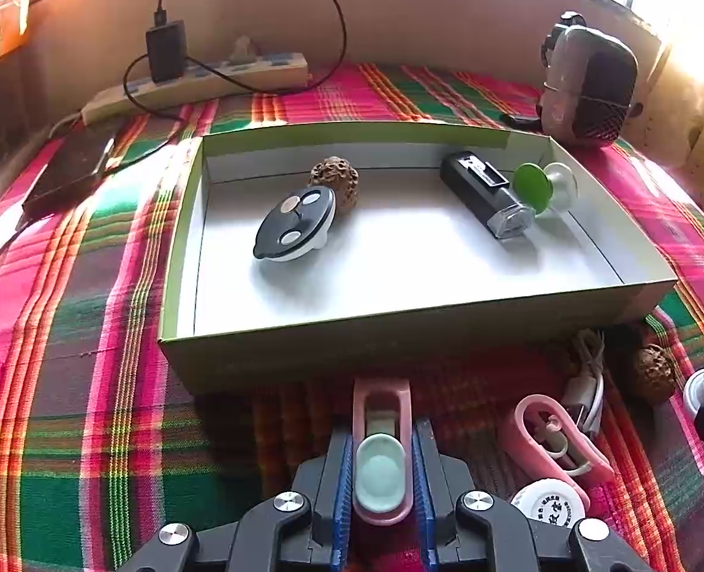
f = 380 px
Question: Which has the larger distance to the camera, the green box near column 177, row 258 or the walnut near column 336, row 176?
Answer: walnut

Question: closest to cam between the black round gadget near column 293, row 221 and the black torch near column 487, row 195?
Answer: black round gadget

Question: Verify: the green-white spool near column 542, row 185 has smaller depth from the camera than the black charger near column 165, row 53. Answer yes or no.
Answer: yes

Question: I'm trying to tell which is farther from the camera, the white cap near column 552, row 507 or pixel column 315, row 290.
Answer: pixel column 315, row 290

Question: the depth at pixel column 551, row 316, in cm? Digits only.
Answer: 13.9

Question: Tell which is farther away: pixel column 231, row 479 or pixel column 328, row 70.
Answer: pixel column 328, row 70

